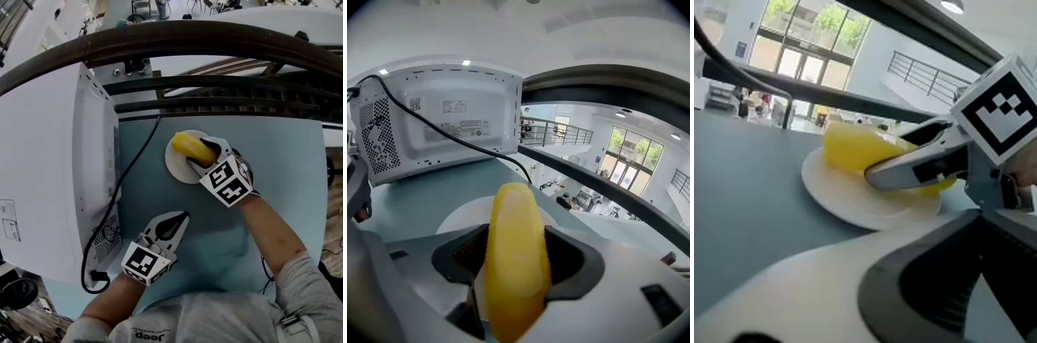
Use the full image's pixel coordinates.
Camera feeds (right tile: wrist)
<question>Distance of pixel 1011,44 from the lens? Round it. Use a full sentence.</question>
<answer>Relative to the camera, pixel 1011,44 sits at a depth of 3.4m.</answer>
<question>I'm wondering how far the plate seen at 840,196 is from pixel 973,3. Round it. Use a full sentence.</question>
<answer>distance from pixel 973,3 to the plate seen at 840,196 is roughly 6.1m</answer>
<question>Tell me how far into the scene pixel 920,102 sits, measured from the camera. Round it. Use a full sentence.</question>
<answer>The z-distance from the camera to pixel 920,102 is 5.7m.</answer>
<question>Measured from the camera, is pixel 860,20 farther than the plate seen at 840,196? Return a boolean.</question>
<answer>true</answer>
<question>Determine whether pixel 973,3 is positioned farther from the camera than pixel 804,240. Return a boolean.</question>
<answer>true</answer>
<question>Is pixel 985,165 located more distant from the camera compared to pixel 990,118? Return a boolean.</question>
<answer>true</answer>
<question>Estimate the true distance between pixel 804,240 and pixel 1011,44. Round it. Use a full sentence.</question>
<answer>From pixel 804,240 to pixel 1011,44 it is 5.2m.</answer>
